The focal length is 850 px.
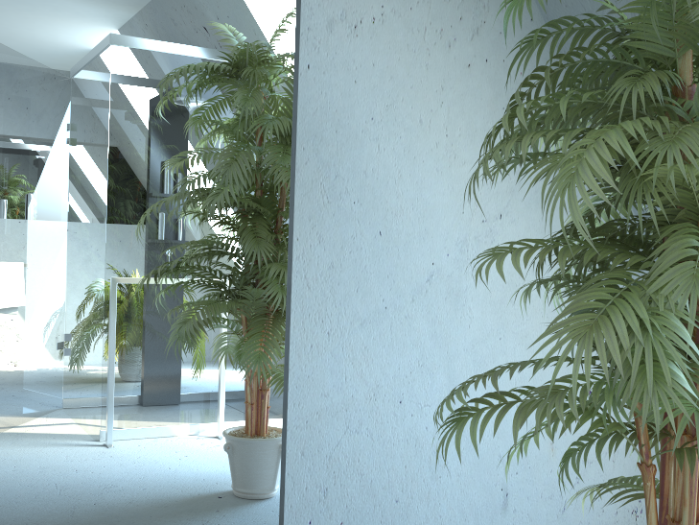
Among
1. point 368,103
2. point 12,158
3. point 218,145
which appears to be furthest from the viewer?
point 368,103

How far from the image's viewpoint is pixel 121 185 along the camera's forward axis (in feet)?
7.18

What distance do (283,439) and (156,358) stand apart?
450 millimetres

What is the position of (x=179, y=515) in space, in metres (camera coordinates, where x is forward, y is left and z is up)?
(2.28, 0.46, -0.69)

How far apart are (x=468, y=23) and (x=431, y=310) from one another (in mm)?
909

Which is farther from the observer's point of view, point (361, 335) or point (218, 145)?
point (361, 335)

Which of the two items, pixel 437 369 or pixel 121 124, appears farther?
pixel 437 369

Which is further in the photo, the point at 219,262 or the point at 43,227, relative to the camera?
the point at 219,262

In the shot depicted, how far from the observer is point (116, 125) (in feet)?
7.15

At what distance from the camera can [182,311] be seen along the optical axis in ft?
7.47

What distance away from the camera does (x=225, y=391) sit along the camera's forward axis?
92.2 inches

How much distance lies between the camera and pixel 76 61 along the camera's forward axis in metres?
2.13

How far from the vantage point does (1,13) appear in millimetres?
2040

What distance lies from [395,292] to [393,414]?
372mm

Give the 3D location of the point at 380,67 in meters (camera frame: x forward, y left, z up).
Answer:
(2.54, -0.09, 0.58)

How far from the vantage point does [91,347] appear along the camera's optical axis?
216 cm

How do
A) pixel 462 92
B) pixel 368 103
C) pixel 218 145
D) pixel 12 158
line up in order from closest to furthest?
1. pixel 12 158
2. pixel 218 145
3. pixel 368 103
4. pixel 462 92

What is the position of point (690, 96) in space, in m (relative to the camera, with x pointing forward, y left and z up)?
(1.66, -0.66, 0.32)

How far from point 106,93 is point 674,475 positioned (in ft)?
5.23

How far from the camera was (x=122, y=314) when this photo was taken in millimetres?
2195

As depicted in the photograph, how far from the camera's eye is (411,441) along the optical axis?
263 centimetres

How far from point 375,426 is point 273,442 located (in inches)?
13.0

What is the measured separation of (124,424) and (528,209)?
4.81 feet
